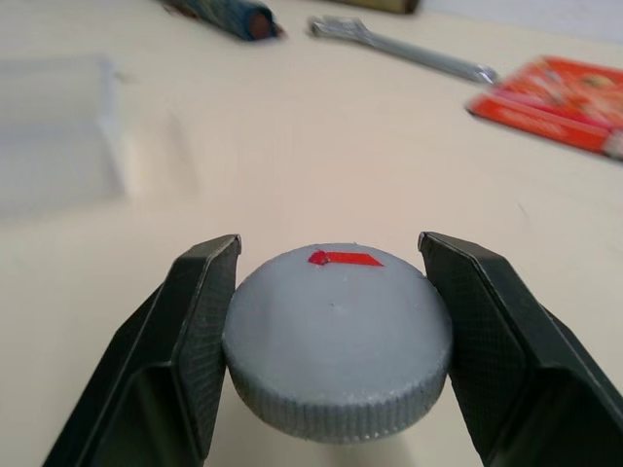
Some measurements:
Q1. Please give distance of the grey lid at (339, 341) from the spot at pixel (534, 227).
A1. 17.1 cm

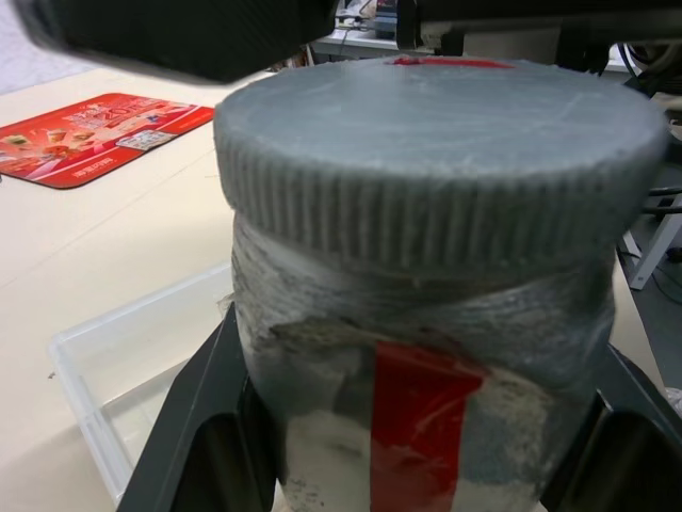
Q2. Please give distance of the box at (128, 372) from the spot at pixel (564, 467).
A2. 21.6 cm

